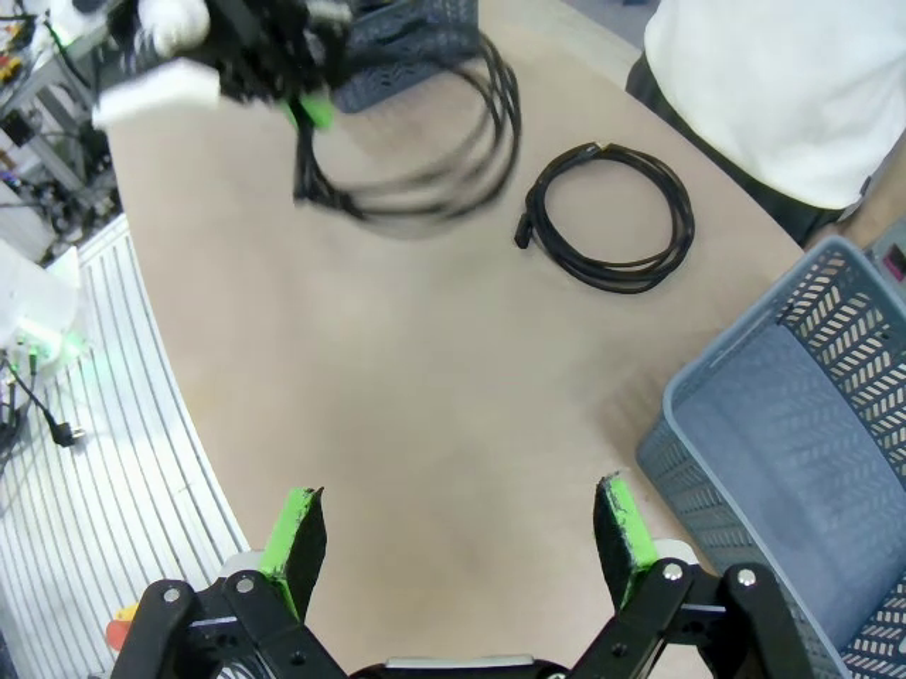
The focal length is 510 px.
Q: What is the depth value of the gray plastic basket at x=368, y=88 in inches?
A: 21.5 in.
